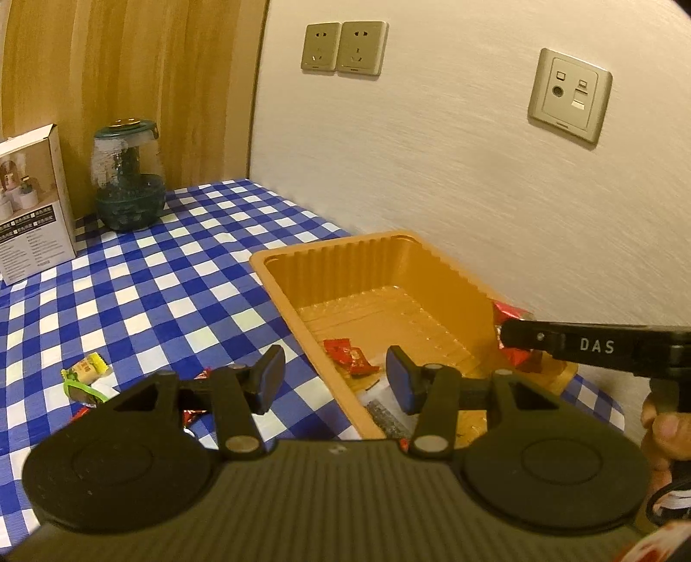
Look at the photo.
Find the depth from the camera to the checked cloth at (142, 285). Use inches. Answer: 13.4
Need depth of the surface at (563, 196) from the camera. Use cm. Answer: 27.7
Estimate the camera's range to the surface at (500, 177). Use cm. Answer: 32.6
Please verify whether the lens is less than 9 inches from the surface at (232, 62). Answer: No
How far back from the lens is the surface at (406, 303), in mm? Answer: 385
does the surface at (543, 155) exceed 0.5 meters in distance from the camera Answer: No
